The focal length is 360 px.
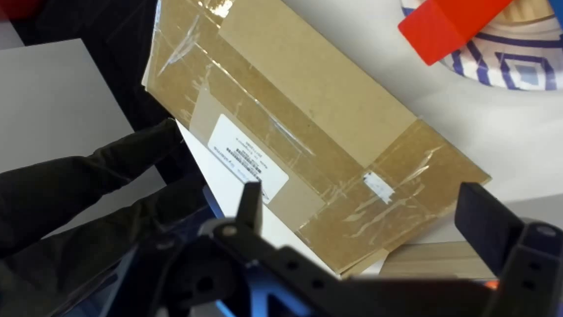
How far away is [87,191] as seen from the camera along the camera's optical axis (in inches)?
42.49

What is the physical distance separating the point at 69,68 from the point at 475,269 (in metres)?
1.666

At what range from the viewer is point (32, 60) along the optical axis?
4.630 feet

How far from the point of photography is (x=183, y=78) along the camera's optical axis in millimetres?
297

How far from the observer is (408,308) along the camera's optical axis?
84 millimetres

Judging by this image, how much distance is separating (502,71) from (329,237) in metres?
0.171

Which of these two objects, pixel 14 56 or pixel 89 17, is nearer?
pixel 14 56

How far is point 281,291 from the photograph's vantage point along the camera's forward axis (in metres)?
0.085

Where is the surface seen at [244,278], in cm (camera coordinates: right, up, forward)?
(-1.0, -3.3, 10.0)

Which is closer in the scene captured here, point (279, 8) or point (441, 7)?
point (441, 7)

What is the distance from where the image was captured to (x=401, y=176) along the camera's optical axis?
22.8 cm

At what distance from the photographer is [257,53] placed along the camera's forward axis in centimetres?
24.1

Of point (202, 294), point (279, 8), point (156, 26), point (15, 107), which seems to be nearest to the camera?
point (202, 294)

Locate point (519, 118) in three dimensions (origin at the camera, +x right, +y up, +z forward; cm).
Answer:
(15.7, 2.7, 23.5)

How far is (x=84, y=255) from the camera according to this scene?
0.930 metres

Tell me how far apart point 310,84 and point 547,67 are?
13.1cm

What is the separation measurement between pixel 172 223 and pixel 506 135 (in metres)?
1.110

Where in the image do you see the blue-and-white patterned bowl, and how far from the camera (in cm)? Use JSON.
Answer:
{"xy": [529, 75], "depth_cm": 19.3}
